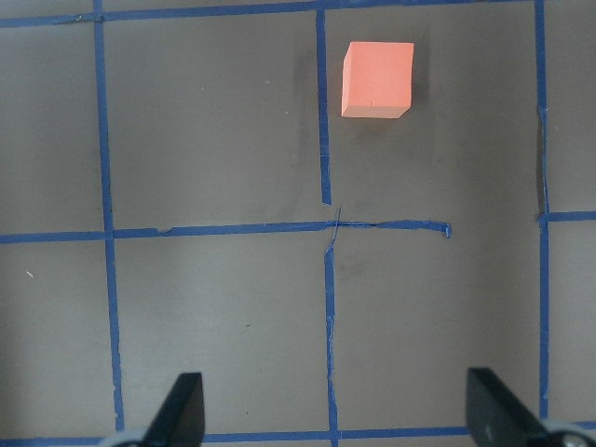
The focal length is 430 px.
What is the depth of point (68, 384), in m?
0.490
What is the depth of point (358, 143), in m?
0.471
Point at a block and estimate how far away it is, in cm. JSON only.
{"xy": [377, 67], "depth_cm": 41.0}
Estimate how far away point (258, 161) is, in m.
0.473
